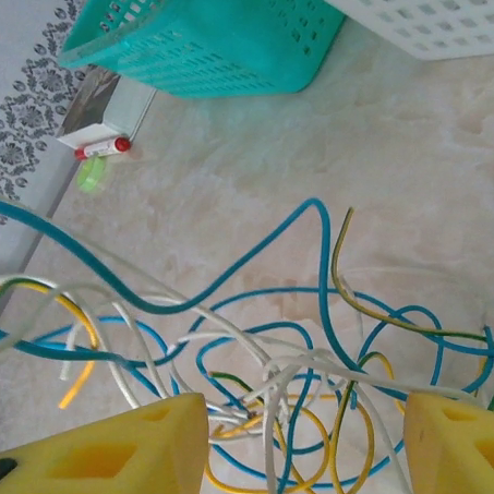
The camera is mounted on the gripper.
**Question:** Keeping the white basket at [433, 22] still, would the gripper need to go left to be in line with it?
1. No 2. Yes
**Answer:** 1

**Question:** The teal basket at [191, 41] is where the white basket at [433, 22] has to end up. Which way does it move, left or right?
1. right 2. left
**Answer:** 2

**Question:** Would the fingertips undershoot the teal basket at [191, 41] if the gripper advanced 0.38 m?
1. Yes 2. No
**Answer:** 2

